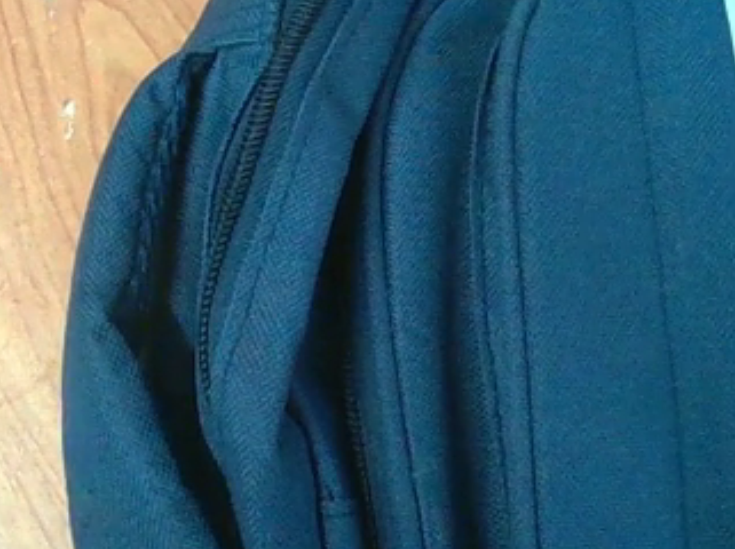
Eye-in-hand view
Q1. Estimate depth: the surface at column 232, row 410. Report lengths in meters.
A1. 0.144 meters.

Q2. Estimate depth: the surface at column 454, row 293. Report lengths in meters.
A2. 0.172 meters.

Q3. Estimate depth: the surface at column 230, row 463. Report lengths in meters.
A3. 0.145 meters.

Q4. Estimate depth: the surface at column 598, row 543. Report lengths in meters.
A4. 0.154 meters.

Q5. Estimate depth: the surface at column 440, row 355. Report lengths in meters.
A5. 0.166 meters.

Q6. Estimate depth: the surface at column 53, row 492. Report lengths in meters.
A6. 0.212 meters.

Q7. How far would I have to move to get from the surface at column 53, row 492 to the surface at column 454, row 293 in a straight line in meters?
A7. 0.111 meters.

